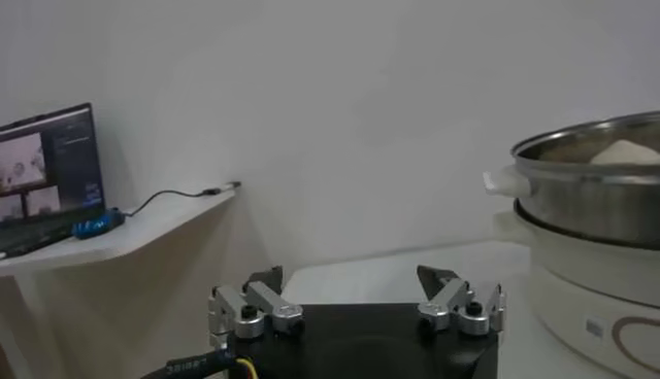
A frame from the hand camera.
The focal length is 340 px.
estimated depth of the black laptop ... 769 millimeters
